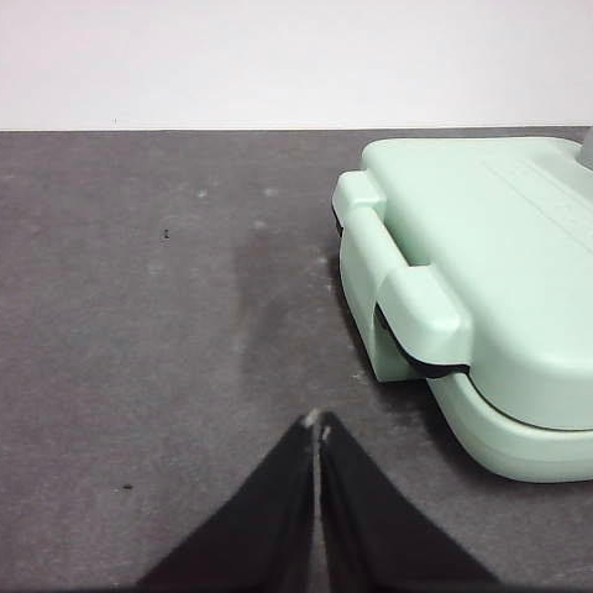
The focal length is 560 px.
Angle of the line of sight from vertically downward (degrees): 57 deg
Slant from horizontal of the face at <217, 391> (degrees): 0 deg
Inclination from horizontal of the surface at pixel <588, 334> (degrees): 4 deg
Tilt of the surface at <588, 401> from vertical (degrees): 3 deg
